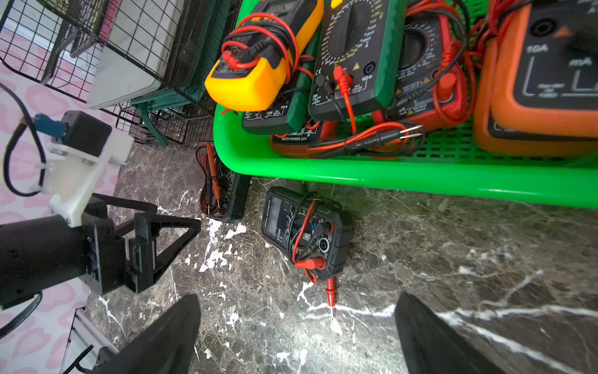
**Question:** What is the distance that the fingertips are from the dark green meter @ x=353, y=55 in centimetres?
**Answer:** 18.1 cm

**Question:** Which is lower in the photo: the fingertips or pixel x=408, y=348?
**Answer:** pixel x=408, y=348

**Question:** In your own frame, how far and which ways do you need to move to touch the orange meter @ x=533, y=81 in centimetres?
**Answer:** 12.5 cm to the right, 8.5 cm up and 6.1 cm forward

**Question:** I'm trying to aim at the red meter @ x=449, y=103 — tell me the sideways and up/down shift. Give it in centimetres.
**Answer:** 12.2 cm to the right and 6.9 cm up

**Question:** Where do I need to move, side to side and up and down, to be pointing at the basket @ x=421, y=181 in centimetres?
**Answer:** 7.5 cm to the right and 3.4 cm up

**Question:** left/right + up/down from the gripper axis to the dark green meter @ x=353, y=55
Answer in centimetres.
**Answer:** 4.6 cm to the right and 10.2 cm up

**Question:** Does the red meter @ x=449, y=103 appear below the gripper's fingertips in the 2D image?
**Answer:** no

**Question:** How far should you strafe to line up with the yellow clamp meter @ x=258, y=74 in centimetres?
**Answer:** 3.2 cm to the left

